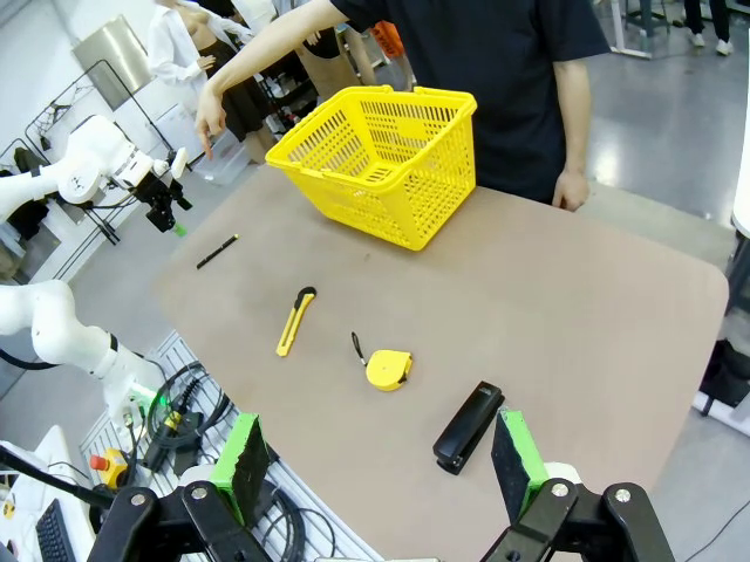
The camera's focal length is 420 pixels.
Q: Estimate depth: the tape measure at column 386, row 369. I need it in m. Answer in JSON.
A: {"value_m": 0.595}
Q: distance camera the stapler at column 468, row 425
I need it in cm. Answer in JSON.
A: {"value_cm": 47.7}
